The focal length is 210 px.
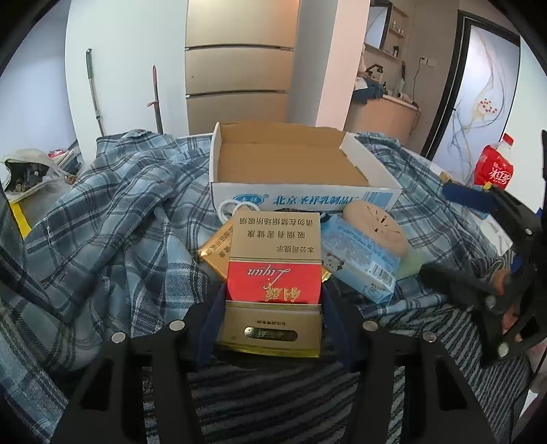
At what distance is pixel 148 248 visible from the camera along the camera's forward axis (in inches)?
7.06

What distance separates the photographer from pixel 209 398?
0.247ft

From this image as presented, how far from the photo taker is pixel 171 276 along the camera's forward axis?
0.149 metres

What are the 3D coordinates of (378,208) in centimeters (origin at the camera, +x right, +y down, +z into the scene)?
(12.0, -2.5, 21.9)

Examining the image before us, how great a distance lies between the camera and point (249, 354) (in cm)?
10.2

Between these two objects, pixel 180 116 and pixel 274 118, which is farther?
pixel 180 116

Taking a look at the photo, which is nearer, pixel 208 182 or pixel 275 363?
pixel 275 363

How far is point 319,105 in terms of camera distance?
3.649 feet

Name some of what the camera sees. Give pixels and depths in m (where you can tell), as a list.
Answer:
- blue plaid shirt [113, 212]: 0.179 m
- red drink bottle [494, 167]
- open cardboard box [291, 164]: 0.307 m
- white cable [221, 210]
- striped grey cloth [274, 393]: 0.082 m

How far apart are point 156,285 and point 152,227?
67 mm

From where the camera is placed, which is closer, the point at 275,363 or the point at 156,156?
the point at 275,363

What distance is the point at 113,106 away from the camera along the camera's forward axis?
0.937m

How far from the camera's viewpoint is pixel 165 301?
0.146 m

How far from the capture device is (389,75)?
137.1 centimetres

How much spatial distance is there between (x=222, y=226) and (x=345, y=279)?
102mm

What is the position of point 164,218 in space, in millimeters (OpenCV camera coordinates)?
(-105, -12, 184)

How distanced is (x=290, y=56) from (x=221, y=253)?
3.528 feet

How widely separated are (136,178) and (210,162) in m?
0.106
